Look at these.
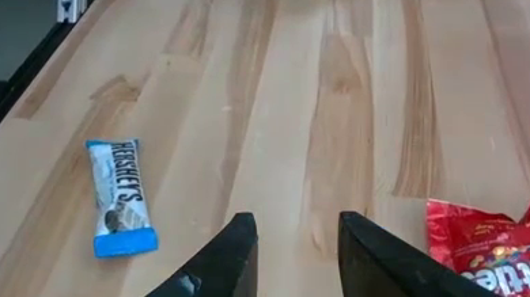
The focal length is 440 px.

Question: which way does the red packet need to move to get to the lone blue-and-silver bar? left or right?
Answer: left

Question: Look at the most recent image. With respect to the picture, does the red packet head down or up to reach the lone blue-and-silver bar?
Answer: up

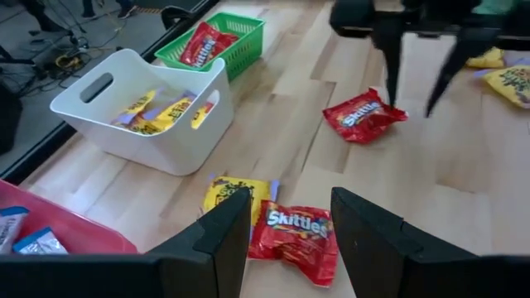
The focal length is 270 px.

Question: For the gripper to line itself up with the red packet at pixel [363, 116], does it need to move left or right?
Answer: right

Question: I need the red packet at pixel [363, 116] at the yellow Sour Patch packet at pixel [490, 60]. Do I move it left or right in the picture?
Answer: right

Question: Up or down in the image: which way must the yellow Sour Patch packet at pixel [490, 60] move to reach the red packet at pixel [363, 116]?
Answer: down

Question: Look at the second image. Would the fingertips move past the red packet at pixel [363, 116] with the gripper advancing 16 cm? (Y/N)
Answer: N

